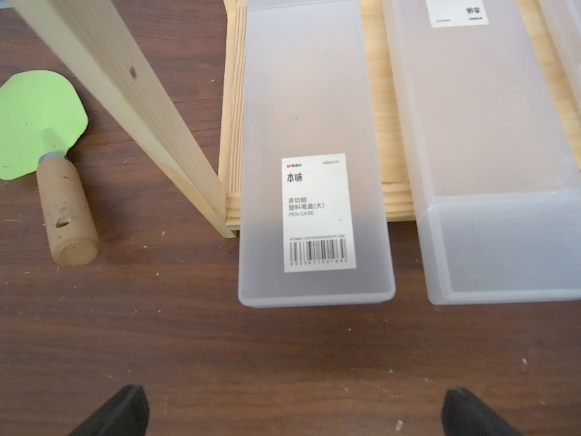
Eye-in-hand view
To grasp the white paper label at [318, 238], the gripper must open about 0.03m.
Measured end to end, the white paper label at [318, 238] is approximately 0.05m.
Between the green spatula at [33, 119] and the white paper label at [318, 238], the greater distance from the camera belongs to the green spatula.
